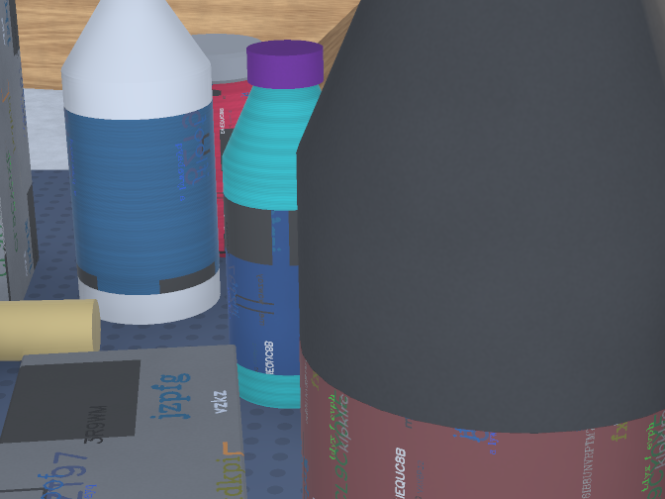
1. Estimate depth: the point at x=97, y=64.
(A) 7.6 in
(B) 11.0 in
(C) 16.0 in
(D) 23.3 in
(D)
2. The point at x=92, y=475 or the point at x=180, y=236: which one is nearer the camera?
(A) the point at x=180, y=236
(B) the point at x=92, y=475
(B)
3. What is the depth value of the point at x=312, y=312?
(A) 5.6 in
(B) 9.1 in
(B)
